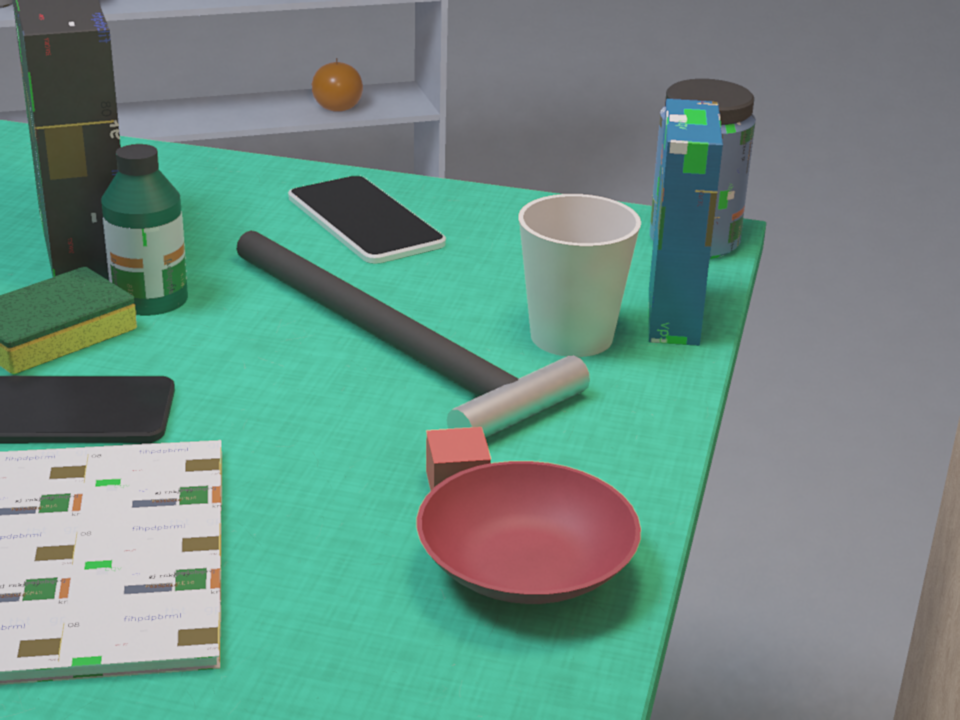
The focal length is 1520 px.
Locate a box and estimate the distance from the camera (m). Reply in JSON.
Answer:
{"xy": [70, 124], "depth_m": 1.121}

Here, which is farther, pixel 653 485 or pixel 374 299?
pixel 374 299

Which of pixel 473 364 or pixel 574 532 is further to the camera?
pixel 473 364

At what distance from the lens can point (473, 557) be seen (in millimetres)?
898

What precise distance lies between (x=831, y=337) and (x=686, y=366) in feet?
5.465

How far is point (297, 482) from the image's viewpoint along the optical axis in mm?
967

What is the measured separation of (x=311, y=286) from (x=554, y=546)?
0.350 metres

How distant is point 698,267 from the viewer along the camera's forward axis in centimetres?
110.3

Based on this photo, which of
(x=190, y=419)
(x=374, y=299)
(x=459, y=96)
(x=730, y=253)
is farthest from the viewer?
(x=459, y=96)

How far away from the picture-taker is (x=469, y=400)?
105.9 centimetres

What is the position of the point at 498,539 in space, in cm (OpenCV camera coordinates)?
(1.1, 10.8, 91.4)

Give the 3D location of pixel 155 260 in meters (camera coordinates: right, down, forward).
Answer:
(-0.241, -0.074, 1.132)

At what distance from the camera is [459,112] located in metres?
3.618

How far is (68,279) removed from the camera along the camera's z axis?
3.740ft

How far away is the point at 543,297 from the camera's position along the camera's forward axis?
1095 millimetres

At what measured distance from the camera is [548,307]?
1097mm

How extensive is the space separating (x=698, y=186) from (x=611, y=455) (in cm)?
20.8

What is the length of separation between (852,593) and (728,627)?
0.644 ft

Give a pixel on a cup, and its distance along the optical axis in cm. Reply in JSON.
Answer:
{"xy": [576, 272], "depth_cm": 107.1}
